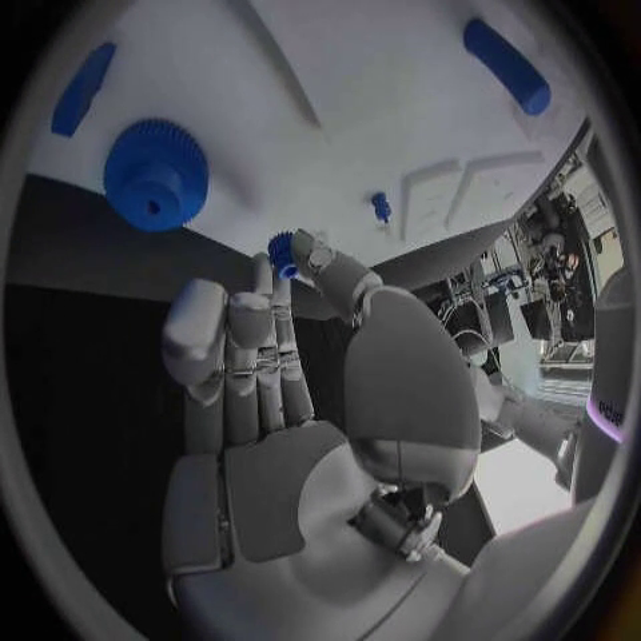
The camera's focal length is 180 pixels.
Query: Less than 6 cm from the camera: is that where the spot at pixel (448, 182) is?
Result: no
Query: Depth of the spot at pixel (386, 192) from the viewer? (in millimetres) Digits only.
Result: 134
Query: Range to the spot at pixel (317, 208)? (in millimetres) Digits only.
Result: 140
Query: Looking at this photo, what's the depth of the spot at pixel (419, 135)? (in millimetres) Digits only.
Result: 81
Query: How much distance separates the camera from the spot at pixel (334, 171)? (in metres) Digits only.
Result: 0.108
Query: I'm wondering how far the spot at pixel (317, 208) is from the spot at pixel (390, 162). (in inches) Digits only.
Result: 2.6
